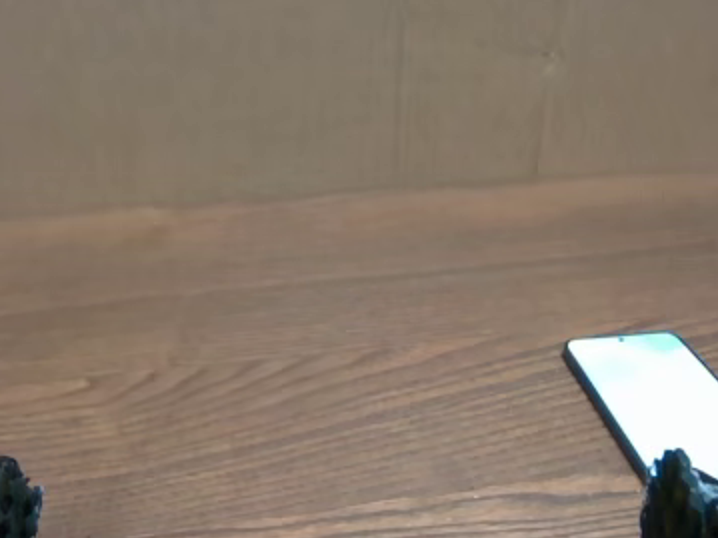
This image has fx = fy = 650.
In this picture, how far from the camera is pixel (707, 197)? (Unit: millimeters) 629mm
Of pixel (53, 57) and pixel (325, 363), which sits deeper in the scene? Pixel (53, 57)
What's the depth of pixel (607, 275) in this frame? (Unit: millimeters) 497mm
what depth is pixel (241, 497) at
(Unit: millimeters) 311mm
